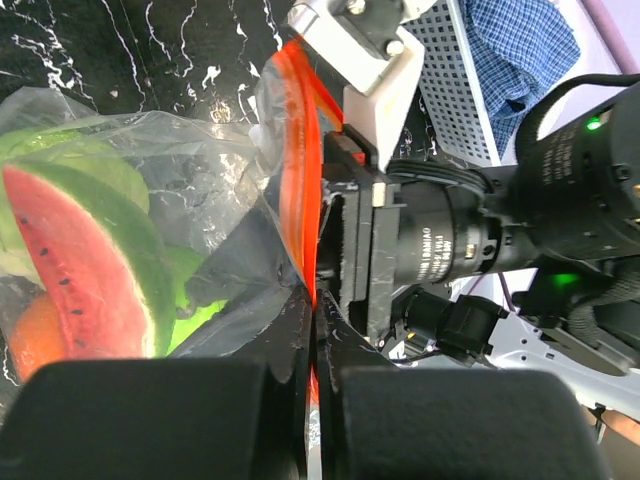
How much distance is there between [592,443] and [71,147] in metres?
0.315

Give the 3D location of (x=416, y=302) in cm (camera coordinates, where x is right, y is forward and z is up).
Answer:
(13.8, 56.7, -8.5)

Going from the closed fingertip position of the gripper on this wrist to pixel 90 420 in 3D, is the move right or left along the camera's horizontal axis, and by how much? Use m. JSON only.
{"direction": "left", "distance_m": 0.017}

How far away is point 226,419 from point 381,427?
0.013 m

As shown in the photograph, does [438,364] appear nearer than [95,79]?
No

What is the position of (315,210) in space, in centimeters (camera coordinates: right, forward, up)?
(-0.2, 13.0, 1.1)

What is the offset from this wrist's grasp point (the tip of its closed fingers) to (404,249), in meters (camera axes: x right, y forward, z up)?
(0.039, 0.024, 0.017)

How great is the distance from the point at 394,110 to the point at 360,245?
5.7 centimetres

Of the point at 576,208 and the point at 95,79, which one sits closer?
the point at 576,208

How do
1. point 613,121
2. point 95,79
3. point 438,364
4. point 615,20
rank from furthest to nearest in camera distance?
point 438,364
point 615,20
point 95,79
point 613,121

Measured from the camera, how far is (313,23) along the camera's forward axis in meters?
0.137

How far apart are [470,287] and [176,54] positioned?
22.36 inches

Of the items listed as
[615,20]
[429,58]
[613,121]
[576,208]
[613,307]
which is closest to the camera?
[613,121]

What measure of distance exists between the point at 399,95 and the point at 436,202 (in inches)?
2.09

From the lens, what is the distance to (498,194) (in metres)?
0.182

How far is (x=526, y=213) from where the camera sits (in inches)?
6.87

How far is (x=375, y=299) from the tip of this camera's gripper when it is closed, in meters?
0.029

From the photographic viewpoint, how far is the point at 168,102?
12.37 inches

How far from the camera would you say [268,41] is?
36.0cm

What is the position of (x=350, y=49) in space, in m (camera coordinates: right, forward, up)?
(0.011, 0.143, 0.072)

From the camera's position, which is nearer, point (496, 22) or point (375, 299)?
point (375, 299)

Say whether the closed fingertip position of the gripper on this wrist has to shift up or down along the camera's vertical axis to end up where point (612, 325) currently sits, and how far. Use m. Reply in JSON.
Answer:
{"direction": "down", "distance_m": 0.021}

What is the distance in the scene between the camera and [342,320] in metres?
0.111

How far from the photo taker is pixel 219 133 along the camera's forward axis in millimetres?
332

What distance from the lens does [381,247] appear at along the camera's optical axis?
0.155 m

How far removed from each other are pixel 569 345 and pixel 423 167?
0.119 metres

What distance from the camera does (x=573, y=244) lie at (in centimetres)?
15.8
